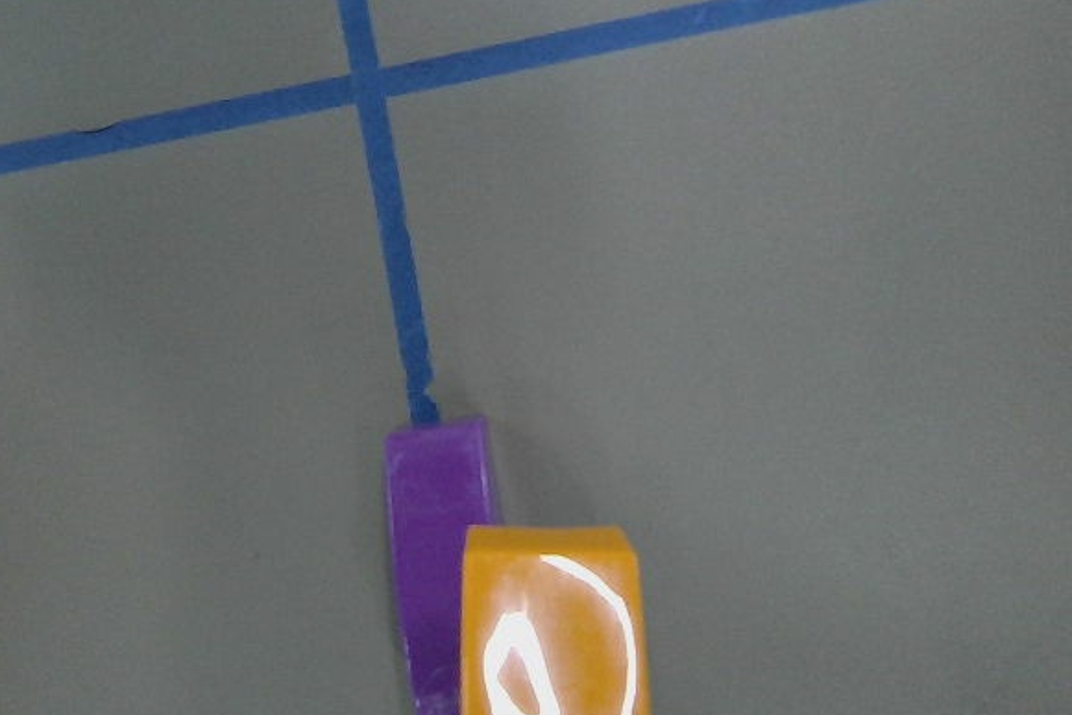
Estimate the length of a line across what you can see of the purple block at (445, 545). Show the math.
Real size ≈ 8.3 cm
Endpoints: (436, 425), (458, 712)
Apparent size = √((458 − 436)² + (712 − 425)²) = 288 px
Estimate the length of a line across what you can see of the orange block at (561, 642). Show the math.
Real size ≈ 3.1 cm
Endpoints: (462, 642), (644, 642)
Apparent size = 644 − 462 = 182 px
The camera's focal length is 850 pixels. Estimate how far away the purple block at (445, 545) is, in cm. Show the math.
Distance from the camera = focal length × real size ÷ apparent size = 850 × 8.3 ÷ 288 = 24.5 cm
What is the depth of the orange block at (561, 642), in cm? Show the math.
Distance from the camera = focal length × real size ÷ apparent size = 850 × 3.1 ÷ 182 = 14.5 cm
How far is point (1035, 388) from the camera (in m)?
0.265
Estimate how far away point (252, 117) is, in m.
0.286
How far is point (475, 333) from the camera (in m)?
0.281
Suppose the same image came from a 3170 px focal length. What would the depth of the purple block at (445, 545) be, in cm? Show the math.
Distance from the camera = focal length × real size ÷ apparent size = 3170 × 8.3 ÷ 288 = 91.4 cm
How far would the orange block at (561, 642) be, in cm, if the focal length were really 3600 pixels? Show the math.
Distance from the camera = focal length × real size ÷ apparent size = 3600 × 3.1 ÷ 182 = 61.3 cm
